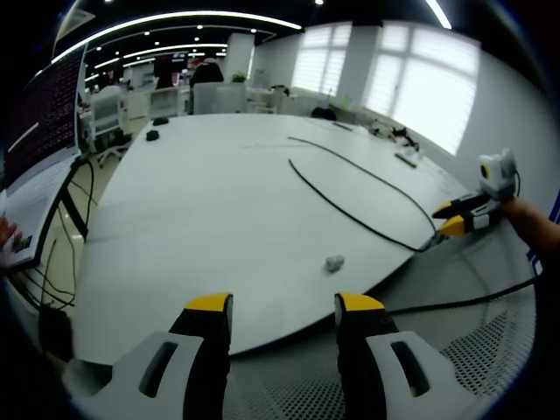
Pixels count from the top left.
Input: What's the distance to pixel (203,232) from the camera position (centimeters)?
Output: 30 cm
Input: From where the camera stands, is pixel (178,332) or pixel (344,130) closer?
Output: Pixel (178,332)
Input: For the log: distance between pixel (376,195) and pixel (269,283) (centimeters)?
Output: 44 cm
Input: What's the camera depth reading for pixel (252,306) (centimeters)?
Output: 22 cm
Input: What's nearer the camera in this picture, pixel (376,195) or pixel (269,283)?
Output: Pixel (269,283)
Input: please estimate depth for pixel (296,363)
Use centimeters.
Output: 16 cm
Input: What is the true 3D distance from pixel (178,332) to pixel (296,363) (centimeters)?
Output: 17 cm
